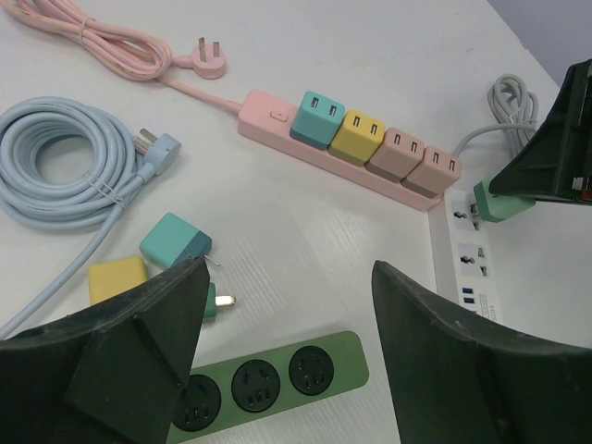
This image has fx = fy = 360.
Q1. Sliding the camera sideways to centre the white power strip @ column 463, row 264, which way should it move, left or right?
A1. Right.

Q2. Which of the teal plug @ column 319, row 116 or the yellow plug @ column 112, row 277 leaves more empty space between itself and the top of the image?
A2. The yellow plug.

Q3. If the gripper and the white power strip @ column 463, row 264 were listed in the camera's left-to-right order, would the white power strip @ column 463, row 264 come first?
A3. No.

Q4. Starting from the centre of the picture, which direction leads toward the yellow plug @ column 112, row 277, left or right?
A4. Left.

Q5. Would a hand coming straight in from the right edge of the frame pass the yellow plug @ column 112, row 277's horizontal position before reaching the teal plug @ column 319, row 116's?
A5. No.

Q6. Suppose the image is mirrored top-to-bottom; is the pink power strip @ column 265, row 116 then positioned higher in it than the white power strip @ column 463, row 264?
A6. No.

